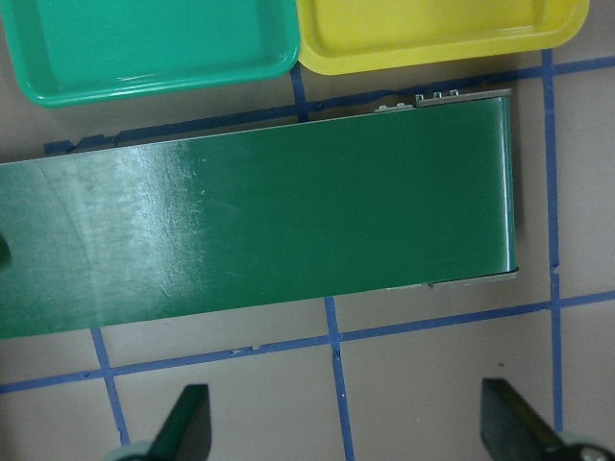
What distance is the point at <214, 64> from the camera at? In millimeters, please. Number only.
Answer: 408
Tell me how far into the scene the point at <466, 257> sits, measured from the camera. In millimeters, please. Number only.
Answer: 385
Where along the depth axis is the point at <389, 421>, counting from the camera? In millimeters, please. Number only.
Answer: 501
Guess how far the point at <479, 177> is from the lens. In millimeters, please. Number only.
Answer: 372
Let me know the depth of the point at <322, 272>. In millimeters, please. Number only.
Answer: 385
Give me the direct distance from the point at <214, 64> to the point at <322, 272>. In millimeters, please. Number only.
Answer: 213
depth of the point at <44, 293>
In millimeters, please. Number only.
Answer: 383
